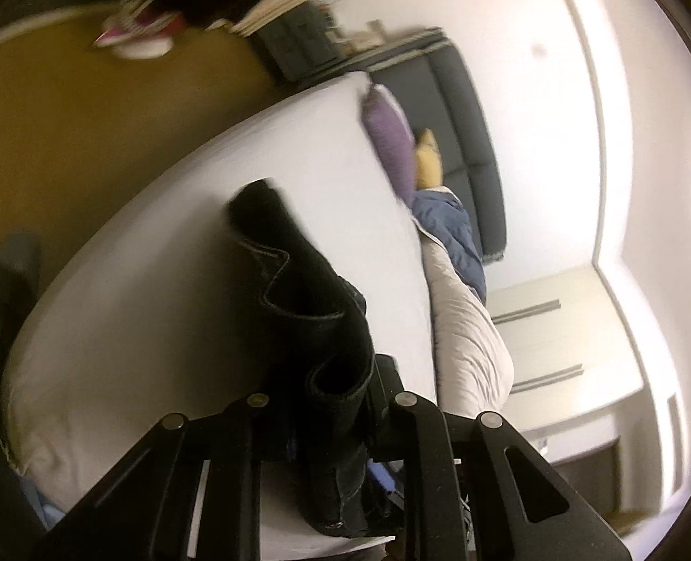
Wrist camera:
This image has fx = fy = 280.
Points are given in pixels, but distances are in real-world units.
**Question:** Any idea how far pixel (101,326) is from pixel (565,262)? No need to be exact. Write numbers in words.
**Answer:** three hundred seventy centimetres

**Question:** Is pixel (464,198) farther from the camera than pixel (565,262), or is it the other way around?
**Answer:** pixel (565,262)

**Question:** From the camera, how far is pixel (121,349)? No need to be exact. Write numbers in words.
**Answer:** eleven centimetres

**Question:** Is the gap between the camera and pixel (530,213) smaller than 500 centimetres?
**Answer:** yes

**Question:** Is pixel (233,99) farther from the camera than pixel (101,326)?
**Answer:** yes

**Question:** Where along the depth axis is pixel (412,179), counting from the camera? No need to be exact. Write numbers in words.
**Answer:** one hundred fifteen centimetres

**Question:** So how far is pixel (464,198) from pixel (121,349)? No need to be exact. Write numbers in words.
**Answer:** two hundred fifty centimetres

